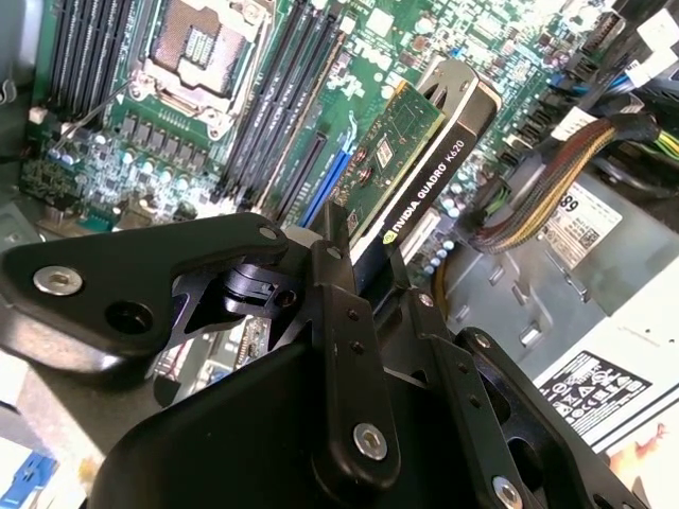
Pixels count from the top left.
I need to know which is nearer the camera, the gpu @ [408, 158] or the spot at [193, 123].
gpu @ [408, 158]

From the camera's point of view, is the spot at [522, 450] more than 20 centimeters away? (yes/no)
No.

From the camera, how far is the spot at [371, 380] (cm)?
7.6

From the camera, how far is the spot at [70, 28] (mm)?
263

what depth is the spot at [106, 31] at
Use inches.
10.4

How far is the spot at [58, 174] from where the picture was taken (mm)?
314

